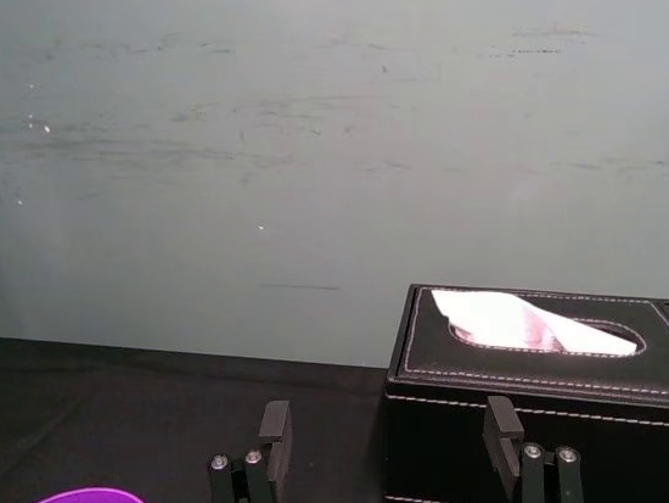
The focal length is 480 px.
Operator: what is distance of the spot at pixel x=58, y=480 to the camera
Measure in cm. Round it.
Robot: Approximately 32 centimetres
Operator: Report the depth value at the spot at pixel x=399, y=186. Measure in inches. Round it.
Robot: Approximately 25 inches
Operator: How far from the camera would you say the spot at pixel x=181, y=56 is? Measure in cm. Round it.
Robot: Approximately 63 centimetres
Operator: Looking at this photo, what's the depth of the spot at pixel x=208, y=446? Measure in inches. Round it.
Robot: Approximately 14 inches
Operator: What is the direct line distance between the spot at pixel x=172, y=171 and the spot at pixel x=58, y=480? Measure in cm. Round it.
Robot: Approximately 46 centimetres
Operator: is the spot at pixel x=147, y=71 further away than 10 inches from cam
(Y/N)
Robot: Y
